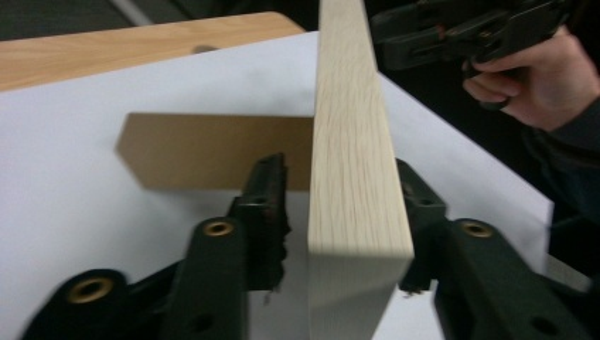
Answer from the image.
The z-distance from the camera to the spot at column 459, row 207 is thirty-nine centimetres.
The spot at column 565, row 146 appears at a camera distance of twenty-eight centimetres.
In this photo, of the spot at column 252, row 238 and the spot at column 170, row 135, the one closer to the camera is the spot at column 252, row 238.
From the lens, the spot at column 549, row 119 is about twenty-eight centimetres away.
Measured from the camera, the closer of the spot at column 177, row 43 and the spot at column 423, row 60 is the spot at column 423, row 60.
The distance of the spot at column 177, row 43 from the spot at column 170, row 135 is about twenty-four centimetres.
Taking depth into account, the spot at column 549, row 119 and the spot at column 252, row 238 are thirty-two centimetres apart.
